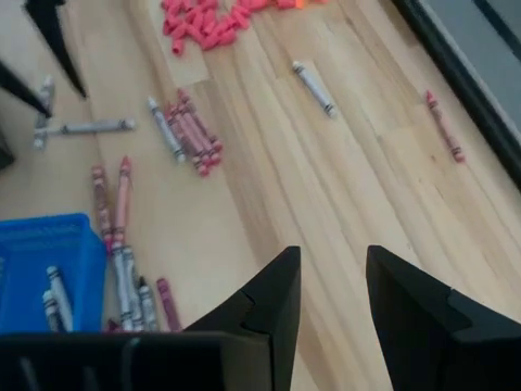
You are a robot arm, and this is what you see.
[request] Which item is closer to the fingertips of the robot's gripper, the blue basket at (x=10, y=249) or the magenta crayon at (x=162, y=284)?
[reply] The magenta crayon.
[request] In the camera image, which side of the gripper is the grey crayon at (x=302, y=72) on: left or right?
[reply] Left.
[request] In image coordinates, must the magenta crayon at (x=162, y=284) move up or down to reach the grey crayon at (x=302, y=72)?
[reply] Up.
[request] Suppose the gripper extends 6 inches forward. Do the fingertips end up short of the point level with the grey crayon at (x=302, y=72)? Write 1 for yes and 0 for no.
[reply] 1
